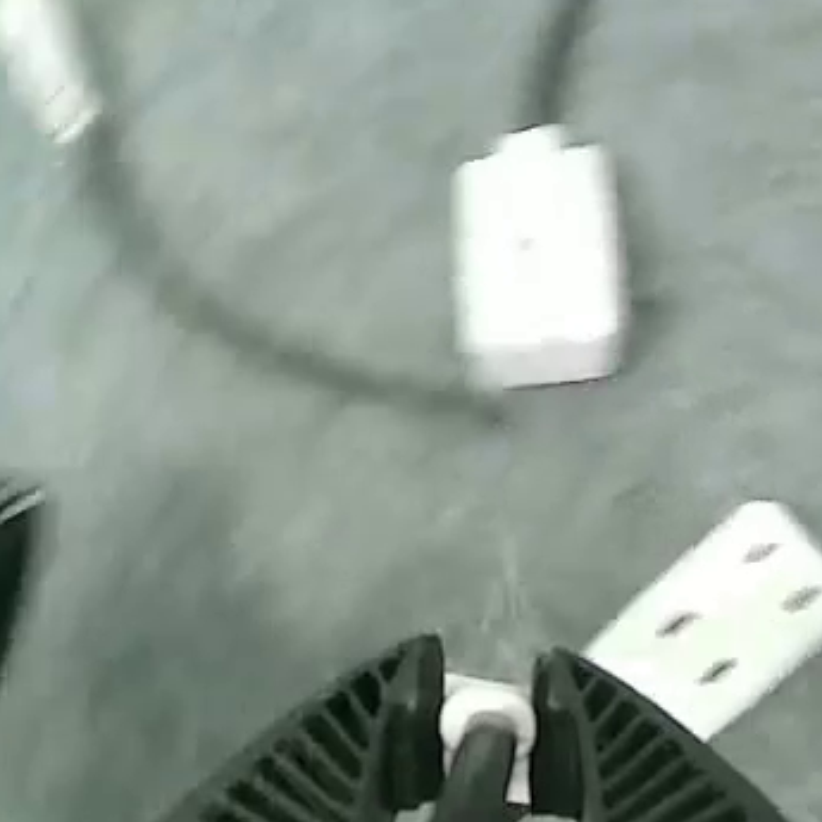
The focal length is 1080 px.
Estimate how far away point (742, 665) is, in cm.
22.9
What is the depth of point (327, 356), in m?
0.25
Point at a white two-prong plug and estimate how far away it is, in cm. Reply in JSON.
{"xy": [482, 723], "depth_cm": 12.3}
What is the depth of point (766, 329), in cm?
24.4
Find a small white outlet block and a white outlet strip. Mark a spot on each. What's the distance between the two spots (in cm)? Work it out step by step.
Small white outlet block: at (537, 258), depth ≈ 22.5 cm
White outlet strip: at (725, 613), depth ≈ 23.1 cm
Gap in the image plane ≈ 8.5 cm
Depth gap = 23.1 - 22.5 = 0.6 cm
Total distance = √(gap in the image plane² + depth gap²) = √(8.5² + 0.6²) = 8.5 cm
